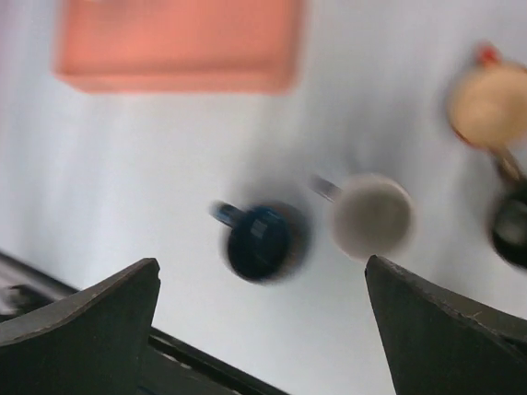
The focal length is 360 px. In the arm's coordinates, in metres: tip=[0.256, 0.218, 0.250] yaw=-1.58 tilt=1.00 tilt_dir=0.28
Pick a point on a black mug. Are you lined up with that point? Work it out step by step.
Black mug: pixel (526, 224)
Spot straight below the gripper: (339, 248)
Gap right in the image ≈ 0.136 m
Gap up in the image ≈ 0.017 m
Image right, in the arm's axes = (cos(yaw), sin(yaw)) = (cos(-1.58), sin(-1.58)) = (-0.009, -1.000)
Image up, in the arm's axes = (-sin(yaw), cos(yaw)) = (1.000, -0.009)
Move = gap right × image right + gap up × image up = 0.136 × (-0.009, -1.000) + 0.017 × (1.000, -0.009) = (0.016, -0.136) m
New position = tip + move = (0.256, 0.218) + (0.016, -0.136) = (0.272, 0.082) m
Distance to move = √(0.016² + (-0.136)²) = 0.137 m
Lined up (within 0.02 m)? 0.137 ≥ 0.02, so no
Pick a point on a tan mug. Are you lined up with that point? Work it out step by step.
Tan mug: pixel (497, 103)
Spot straight below the gripper: (339, 248)
Gap right in the image ≈ 0.118 m
Gap up in the image ≈ 0.110 m
Image right, in the arm's axes = (cos(yaw), sin(yaw)) = (cos(-1.58), sin(-1.58)) = (-0.009, -1.000)
Image up, in the arm's axes = (-sin(yaw), cos(yaw)) = (1.000, -0.009)
Move = gap right × image right + gap up × image up = 0.118 × (-0.009, -1.000) + 0.110 × (1.000, -0.009) = (0.109, -0.119) m
New position = tip + move = (0.256, 0.218) + (0.109, -0.119) = (0.365, 0.099) m
Distance to move = √(0.109² + (-0.119)²) = 0.161 m
Lined up (within 0.02 m)? 0.161 ≥ 0.02, so no
